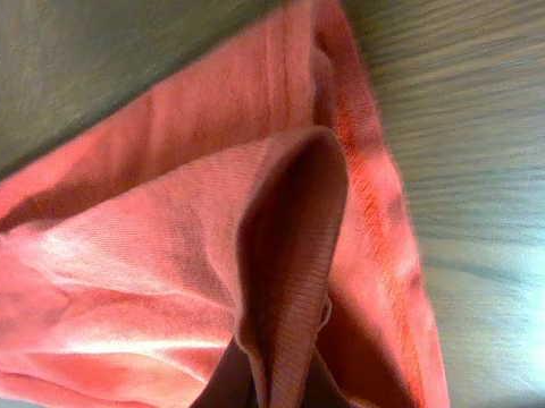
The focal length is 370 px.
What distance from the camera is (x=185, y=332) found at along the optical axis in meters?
0.16

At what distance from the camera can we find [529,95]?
93mm

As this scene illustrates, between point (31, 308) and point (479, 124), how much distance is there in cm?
24.0

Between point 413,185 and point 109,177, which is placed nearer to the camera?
point 413,185

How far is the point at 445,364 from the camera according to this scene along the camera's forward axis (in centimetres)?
13.1

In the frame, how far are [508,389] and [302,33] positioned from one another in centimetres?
13.6

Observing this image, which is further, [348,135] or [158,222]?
[158,222]

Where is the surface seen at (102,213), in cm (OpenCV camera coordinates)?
(-7.3, 0.4, 15.8)

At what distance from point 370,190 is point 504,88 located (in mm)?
44

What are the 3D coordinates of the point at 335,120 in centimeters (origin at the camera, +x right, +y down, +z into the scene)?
(1.9, -2.5, 11.1)

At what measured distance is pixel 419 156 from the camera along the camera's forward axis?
4.29 inches

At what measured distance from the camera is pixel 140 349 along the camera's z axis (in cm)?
17.8

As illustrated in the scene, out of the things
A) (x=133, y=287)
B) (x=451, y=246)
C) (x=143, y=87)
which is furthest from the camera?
(x=133, y=287)

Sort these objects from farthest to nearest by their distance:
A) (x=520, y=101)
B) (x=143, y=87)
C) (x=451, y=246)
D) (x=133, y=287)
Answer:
1. (x=133, y=287)
2. (x=143, y=87)
3. (x=451, y=246)
4. (x=520, y=101)

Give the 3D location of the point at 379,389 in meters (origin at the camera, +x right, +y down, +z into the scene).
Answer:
(0.039, 0.067, 0.132)

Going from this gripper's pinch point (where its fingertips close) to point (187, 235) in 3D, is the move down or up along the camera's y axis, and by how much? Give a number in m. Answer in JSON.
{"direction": "up", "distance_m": 0.022}

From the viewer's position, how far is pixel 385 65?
0.340 feet

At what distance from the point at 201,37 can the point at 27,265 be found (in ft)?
0.51

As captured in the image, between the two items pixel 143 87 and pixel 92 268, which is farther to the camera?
pixel 92 268

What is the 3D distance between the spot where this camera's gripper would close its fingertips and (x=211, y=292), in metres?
0.06

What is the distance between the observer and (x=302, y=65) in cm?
10.9

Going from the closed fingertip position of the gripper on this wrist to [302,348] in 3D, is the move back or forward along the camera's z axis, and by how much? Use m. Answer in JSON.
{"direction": "back", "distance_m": 0.022}

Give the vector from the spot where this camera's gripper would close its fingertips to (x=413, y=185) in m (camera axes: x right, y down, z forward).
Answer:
(0.044, -0.040, 0.018)

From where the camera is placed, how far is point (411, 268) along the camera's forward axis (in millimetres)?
121

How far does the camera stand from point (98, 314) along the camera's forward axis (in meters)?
0.18

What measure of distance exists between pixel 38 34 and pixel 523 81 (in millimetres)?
176

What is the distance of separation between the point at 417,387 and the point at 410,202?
0.233 ft
